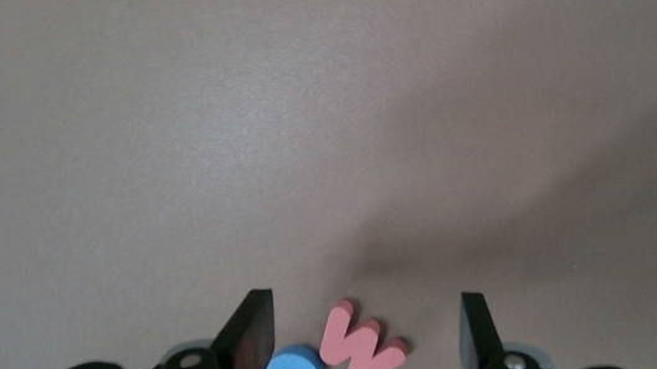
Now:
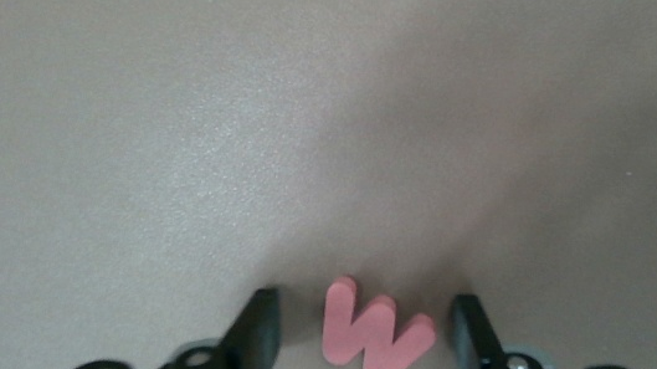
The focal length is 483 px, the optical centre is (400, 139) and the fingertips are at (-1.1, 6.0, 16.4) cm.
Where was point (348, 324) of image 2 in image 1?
[342, 337]
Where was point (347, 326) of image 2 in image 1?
[341, 338]
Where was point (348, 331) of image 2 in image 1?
[341, 342]
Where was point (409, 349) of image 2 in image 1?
[384, 364]
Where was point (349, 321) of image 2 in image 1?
[343, 335]
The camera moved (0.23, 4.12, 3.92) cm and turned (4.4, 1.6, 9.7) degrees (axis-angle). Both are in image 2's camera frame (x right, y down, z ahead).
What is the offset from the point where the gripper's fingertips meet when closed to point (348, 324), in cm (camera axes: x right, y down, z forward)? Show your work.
In image 1: (342, 337)
Lens distortion: small
With the camera's turn undone = (342, 337) rotated by (-4.4, -1.6, -9.7) degrees = (365, 391)
Disparity in y = 391 - 324 = 67 px
Pixels from centre = 391 - 139 = 252 px
Depth = (focal length * move down - pixels from centre * move ahead) / disparity = (483 * 4.12 - 252 * 3.92) / 67 = (1989.96 - 987.84) / 67 = 1002.12 / 67 = 15.0 cm
Right of the camera = (x - centre x) * depth / focal length = (348 - 400) * 15.0 / 483 = -1.6 cm
Down from the camera = (y - centre y) * depth / focal length = (324 - 139) * 15.0 / 483 = 5.7 cm
Offset = (right, down, depth) - fingertips = (-1.6, 5.7, 15.0) - (-1.1, 6.0, 16.4) = (-0.5, -0.3, -1.4) cm
Between the fingers? yes
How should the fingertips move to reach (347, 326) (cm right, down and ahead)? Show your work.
In image 1: (341, 338)
Lens distortion: small
With the camera's turn undone = (341, 338) rotated by (-4.4, -1.6, -9.7) degrees = (364, 392)
Disparity in y = 392 - 326 = 66 px
Pixels from centre = 392 - 139 = 253 px
Depth = (focal length * move down - pixels from centre * move ahead) / disparity = (483 * 4.12 - 253 * 3.92) / 66 = (1989.96 - 991.76) / 66 = 998.2 / 66 = 15.1 cm
Right of the camera = (x - centre x) * depth / focal length = (347 - 400) * 15.1 / 483 = -1.7 cm
Down from the camera = (y - centre y) * depth / focal length = (326 - 139) * 15.1 / 483 = 5.8 cm
Offset = (right, down, depth) - fingertips = (-1.7, 5.8, 15.1) - (-1.1, 6.0, 16.4) = (-0.6, -0.2, -1.3) cm
Between the fingers? yes
